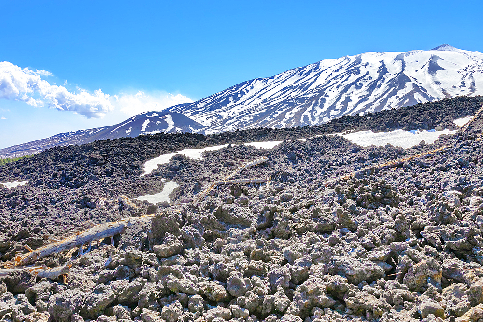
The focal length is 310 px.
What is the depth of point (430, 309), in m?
4.055
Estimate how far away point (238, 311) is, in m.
4.684
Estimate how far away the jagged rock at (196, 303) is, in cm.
485.5
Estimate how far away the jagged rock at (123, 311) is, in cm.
479.9
